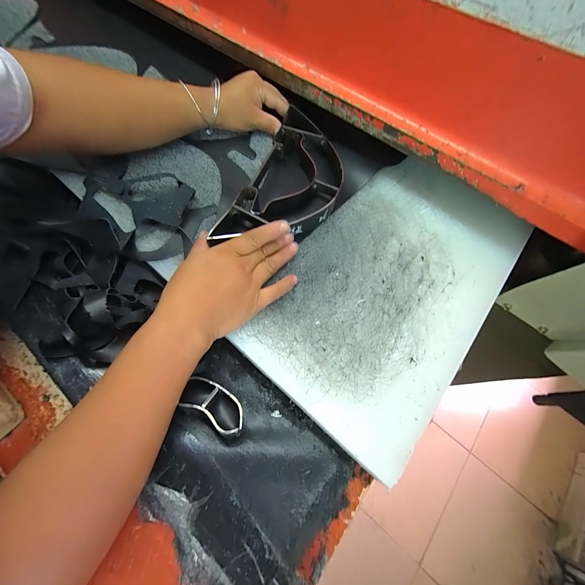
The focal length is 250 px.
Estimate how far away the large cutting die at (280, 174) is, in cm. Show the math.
Edges: (297, 108), (210, 245)
True size ≈ 21.9 cm
Size in pixels = √((297 - 210)² + (245 - 108)²) = 162 px
Distance from the camera = focal length · true size / size in pixels = 250 · 21.9 / 162 = 33.8 cm
